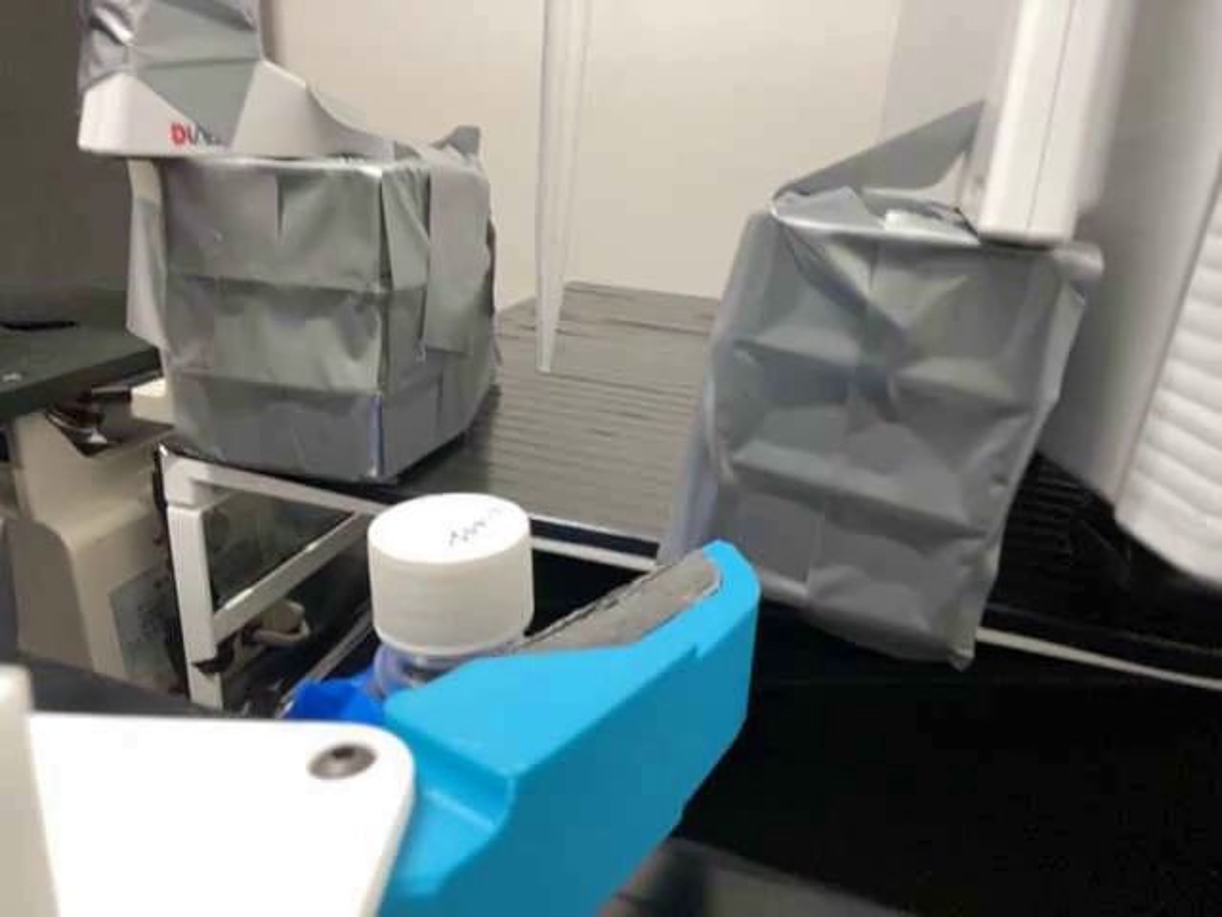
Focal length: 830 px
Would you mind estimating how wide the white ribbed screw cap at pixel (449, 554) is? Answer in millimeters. 37 mm
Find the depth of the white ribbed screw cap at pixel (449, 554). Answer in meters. 0.189 m
